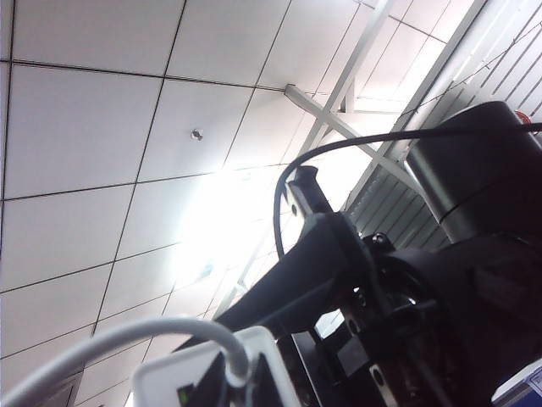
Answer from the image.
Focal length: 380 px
distance camera the spot at pixel x=187, y=17
=> That's 1.48 m.
What's the range from the camera to the spot at pixel x=324, y=16?
=> Roughly 1.97 m.
Order the spot at pixel x=391, y=211 and the spot at pixel x=341, y=162 by distance to the camera: which is closest?
=> Going with the spot at pixel x=391, y=211.
